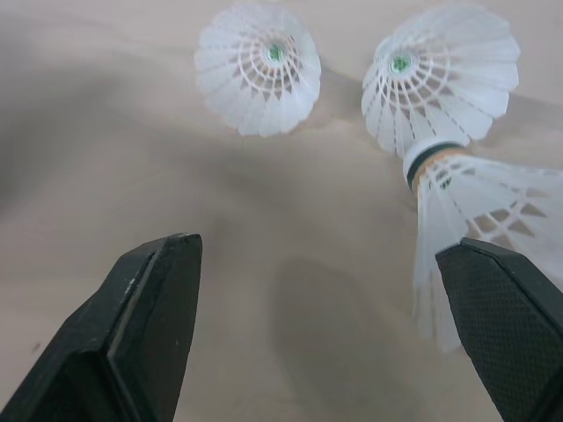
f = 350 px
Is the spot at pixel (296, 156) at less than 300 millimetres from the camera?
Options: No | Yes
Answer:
Yes
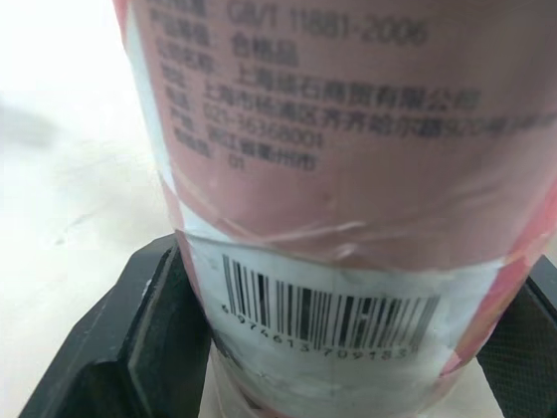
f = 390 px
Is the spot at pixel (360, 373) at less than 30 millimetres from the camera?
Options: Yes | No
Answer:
No
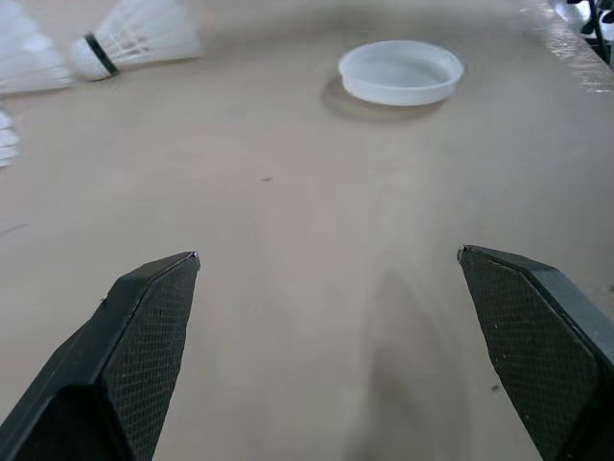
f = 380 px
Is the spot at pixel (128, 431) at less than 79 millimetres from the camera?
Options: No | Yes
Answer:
Yes
